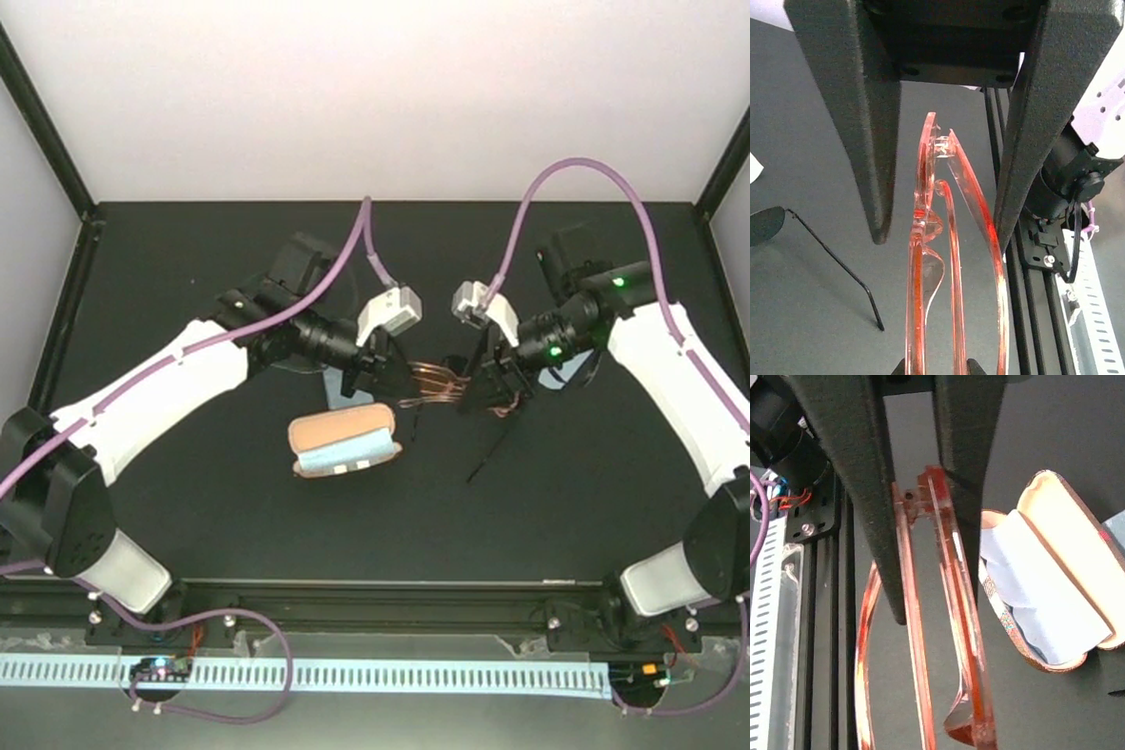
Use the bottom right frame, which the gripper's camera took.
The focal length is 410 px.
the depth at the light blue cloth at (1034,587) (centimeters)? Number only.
33.5
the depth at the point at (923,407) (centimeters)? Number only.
51.9
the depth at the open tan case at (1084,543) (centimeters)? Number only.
31.3
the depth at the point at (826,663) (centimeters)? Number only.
40.6
